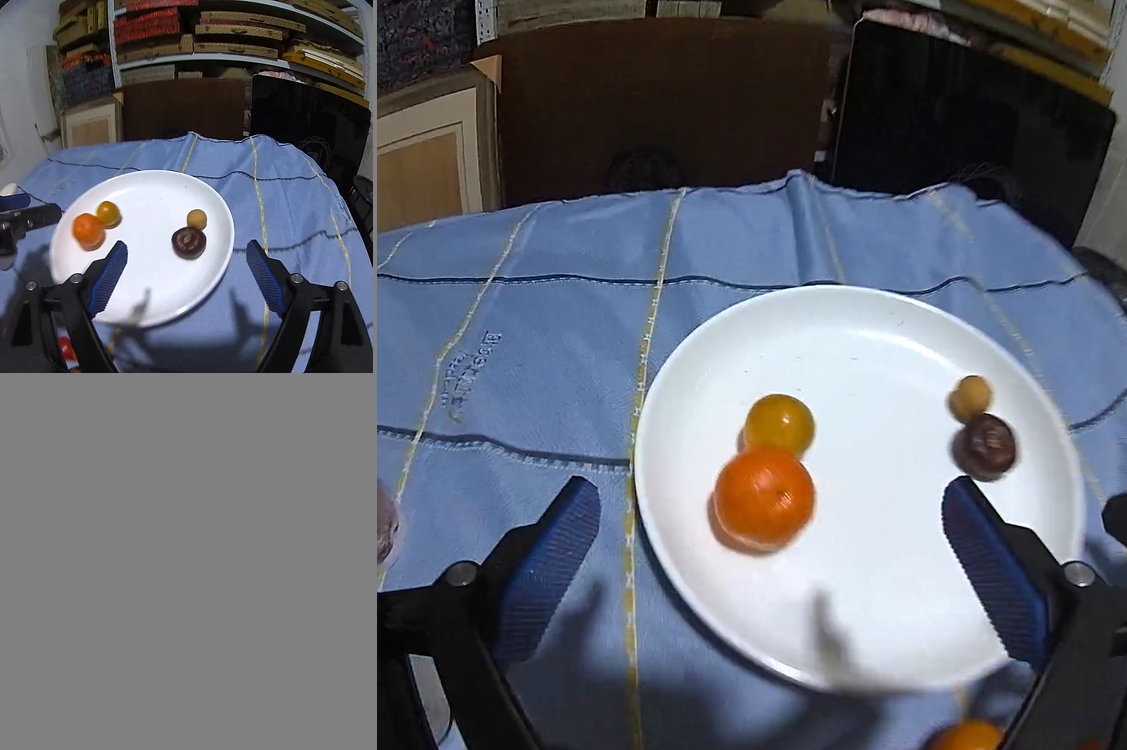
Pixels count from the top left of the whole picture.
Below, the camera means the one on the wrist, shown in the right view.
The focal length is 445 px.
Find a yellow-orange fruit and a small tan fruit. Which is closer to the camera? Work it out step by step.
Yellow-orange fruit: at (778, 425), depth ≈ 21.8 cm
Small tan fruit: at (970, 397), depth ≈ 26.2 cm
Comparison: 21.8 < 26.2
Closer: yellow-orange fruit
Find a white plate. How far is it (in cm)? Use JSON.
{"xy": [849, 608], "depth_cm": 18.9}
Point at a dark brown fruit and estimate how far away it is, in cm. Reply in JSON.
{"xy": [984, 446], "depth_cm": 23.7}
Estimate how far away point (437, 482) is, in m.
0.202
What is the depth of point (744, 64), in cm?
90.9
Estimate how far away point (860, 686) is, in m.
0.140
